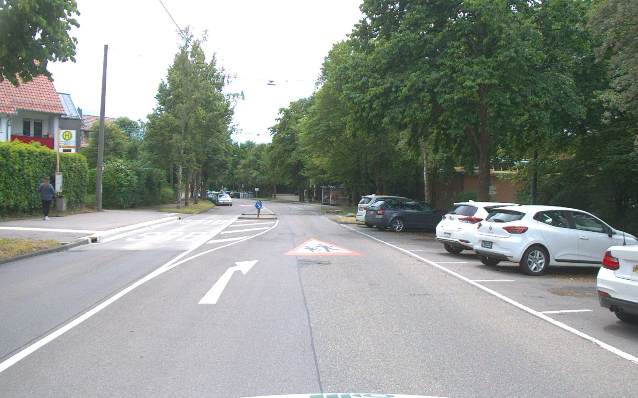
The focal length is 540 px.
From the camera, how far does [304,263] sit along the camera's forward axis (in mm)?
12166

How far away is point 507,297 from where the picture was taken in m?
8.58

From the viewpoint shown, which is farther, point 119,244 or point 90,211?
point 90,211

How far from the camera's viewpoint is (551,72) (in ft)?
71.6

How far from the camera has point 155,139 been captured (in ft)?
145

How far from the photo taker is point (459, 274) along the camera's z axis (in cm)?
1096

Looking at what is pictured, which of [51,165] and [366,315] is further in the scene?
[51,165]

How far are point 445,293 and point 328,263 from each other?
391cm

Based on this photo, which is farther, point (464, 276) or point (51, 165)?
point (51, 165)

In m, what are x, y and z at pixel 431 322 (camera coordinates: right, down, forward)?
(1.35, 1.52, 6.74)

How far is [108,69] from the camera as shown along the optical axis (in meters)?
31.4

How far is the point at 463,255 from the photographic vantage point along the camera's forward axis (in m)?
14.7

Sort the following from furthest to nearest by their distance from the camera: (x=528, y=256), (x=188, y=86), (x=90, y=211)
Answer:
(x=188, y=86) > (x=90, y=211) > (x=528, y=256)

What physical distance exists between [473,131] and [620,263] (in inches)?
737

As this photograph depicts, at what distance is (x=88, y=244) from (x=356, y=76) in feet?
40.8

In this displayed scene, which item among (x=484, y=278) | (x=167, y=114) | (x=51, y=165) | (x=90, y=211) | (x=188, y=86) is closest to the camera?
(x=484, y=278)

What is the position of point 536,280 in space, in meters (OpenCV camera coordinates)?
(4.16, 1.59, 10.53)

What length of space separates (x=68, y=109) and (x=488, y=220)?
45752 millimetres

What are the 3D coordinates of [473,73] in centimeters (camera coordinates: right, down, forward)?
(554, -433, 1995)

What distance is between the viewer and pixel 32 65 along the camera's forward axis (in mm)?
13477

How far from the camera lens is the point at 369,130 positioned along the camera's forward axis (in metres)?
24.0

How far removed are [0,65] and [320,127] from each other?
107 ft

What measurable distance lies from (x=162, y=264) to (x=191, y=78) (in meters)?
37.9
